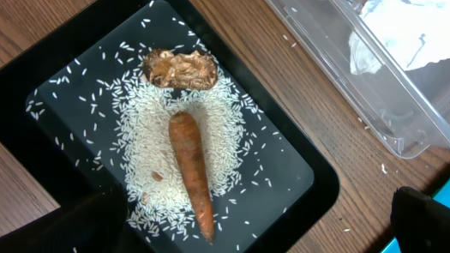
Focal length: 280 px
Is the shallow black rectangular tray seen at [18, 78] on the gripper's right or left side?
left

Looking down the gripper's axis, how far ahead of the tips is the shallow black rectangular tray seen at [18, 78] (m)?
0.146

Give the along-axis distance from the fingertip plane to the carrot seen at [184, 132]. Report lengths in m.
0.133

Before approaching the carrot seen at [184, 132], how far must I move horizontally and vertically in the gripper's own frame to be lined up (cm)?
6.5 to the left and 5.9 down

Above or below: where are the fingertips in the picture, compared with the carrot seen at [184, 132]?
below

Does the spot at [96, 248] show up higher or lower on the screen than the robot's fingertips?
lower

